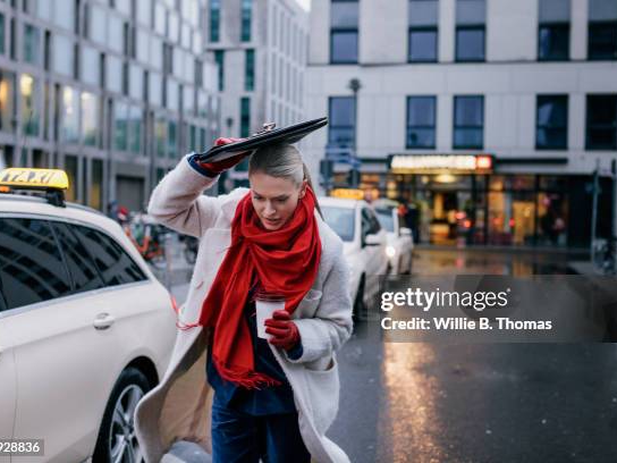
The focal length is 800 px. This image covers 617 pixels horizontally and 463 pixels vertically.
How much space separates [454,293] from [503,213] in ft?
105

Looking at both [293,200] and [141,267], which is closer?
[293,200]

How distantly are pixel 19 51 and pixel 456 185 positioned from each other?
23.0m

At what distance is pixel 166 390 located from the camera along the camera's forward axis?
3162mm

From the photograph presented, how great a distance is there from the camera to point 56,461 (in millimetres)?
3521

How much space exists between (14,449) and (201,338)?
889mm

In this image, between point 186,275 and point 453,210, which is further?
point 453,210

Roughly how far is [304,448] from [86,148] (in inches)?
1832

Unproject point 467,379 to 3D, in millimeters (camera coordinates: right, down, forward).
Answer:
(1632, 1516, 8163)

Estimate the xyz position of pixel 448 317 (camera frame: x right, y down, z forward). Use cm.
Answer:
(100, 61, 566)

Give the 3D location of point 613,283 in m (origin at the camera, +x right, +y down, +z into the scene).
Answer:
(5.97, 1.01, 15.63)

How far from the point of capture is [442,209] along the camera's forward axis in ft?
122

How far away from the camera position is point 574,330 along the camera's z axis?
8.71 metres

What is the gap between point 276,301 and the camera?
9.23ft

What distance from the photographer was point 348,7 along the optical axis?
36.9m

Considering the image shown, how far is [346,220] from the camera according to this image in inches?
498

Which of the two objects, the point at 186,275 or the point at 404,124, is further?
the point at 404,124

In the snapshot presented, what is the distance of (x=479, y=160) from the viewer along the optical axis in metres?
35.7

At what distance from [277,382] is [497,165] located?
34740mm

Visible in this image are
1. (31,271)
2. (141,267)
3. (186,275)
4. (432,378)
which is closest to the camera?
(31,271)

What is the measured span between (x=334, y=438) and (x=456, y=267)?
18.2 m

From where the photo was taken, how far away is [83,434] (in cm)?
377

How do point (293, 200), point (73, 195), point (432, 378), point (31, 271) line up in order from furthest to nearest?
point (73, 195) > point (432, 378) > point (31, 271) > point (293, 200)
